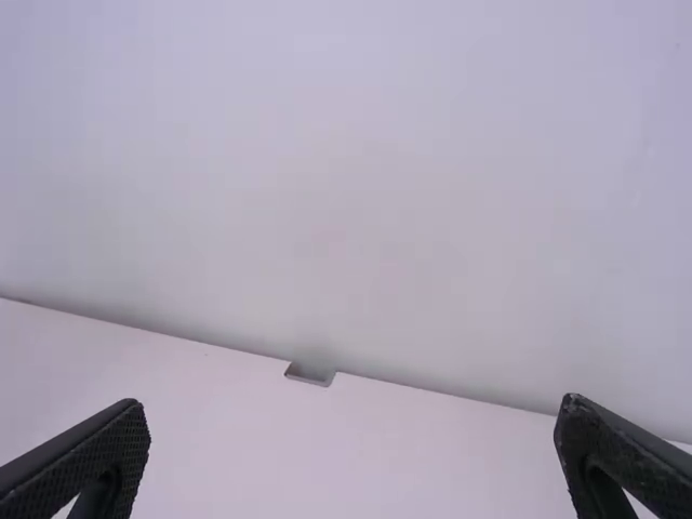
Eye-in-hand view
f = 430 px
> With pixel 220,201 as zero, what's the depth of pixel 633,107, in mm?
Around -173mm
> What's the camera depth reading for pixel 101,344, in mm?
Around 622mm
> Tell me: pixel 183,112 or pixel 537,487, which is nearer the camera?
Pixel 537,487
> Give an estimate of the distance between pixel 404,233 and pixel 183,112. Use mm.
Around 297mm
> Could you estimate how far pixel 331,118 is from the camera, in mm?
Around 448mm
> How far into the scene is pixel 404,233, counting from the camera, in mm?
Around 477mm
